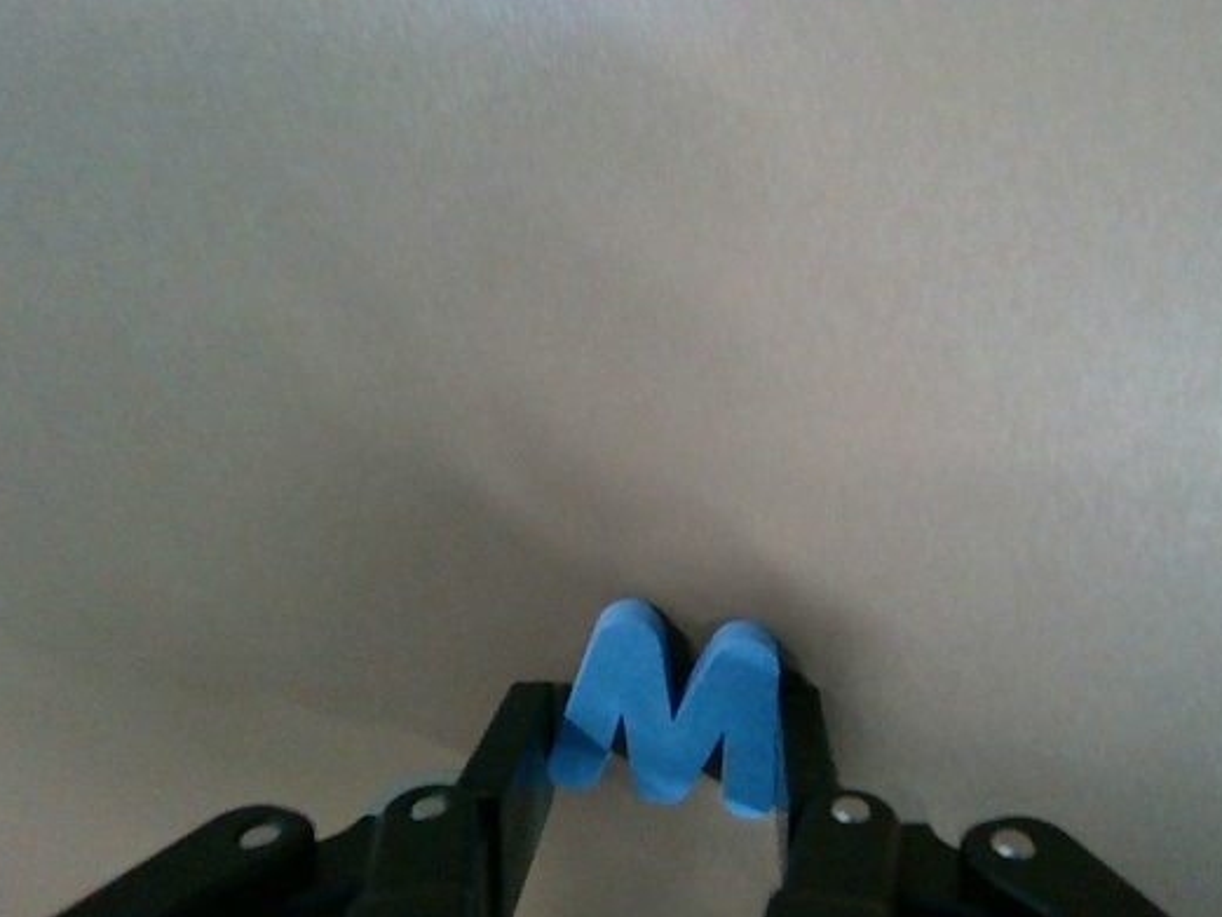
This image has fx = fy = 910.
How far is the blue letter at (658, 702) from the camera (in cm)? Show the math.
True size ~ 3.3 cm
Edges: (574, 688), (780, 724)
Size in the image = sqrt((780 - 574)**2 + (724 - 688)**2) = 209 px
Distance = focal length * true size / size in the image = 910 * 3.3 / 209 = 14.4 cm
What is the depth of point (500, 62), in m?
0.14
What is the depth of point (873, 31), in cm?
13.5
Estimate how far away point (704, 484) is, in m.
0.15
